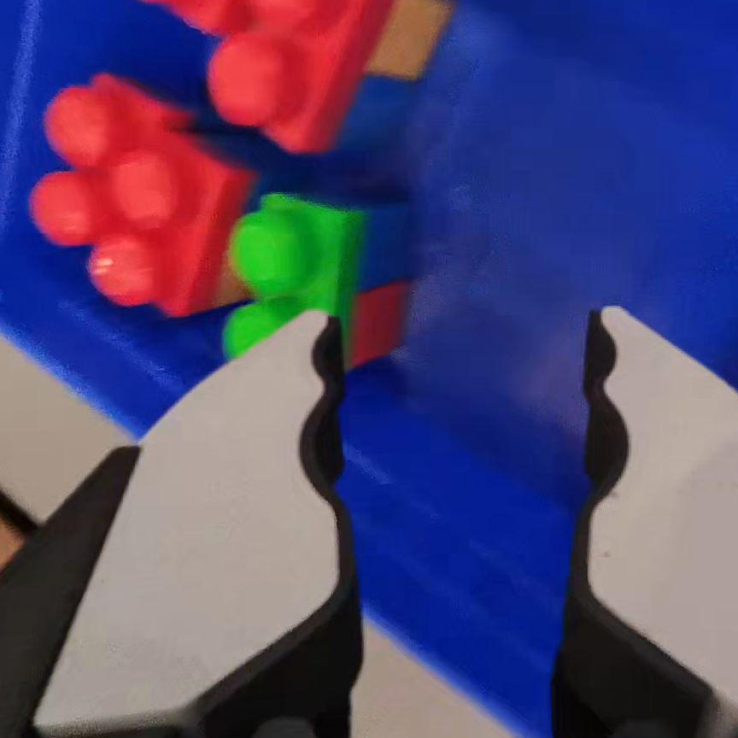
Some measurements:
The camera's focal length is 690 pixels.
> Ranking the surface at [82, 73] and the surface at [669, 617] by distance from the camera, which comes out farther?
the surface at [82, 73]
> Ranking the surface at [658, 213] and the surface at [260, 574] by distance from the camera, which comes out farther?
the surface at [658, 213]
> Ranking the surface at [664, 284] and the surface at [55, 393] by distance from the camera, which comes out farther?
the surface at [55, 393]
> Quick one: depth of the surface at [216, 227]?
10.6 inches
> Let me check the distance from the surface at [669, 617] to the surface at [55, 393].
16.6 inches
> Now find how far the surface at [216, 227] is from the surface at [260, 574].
8.4 inches
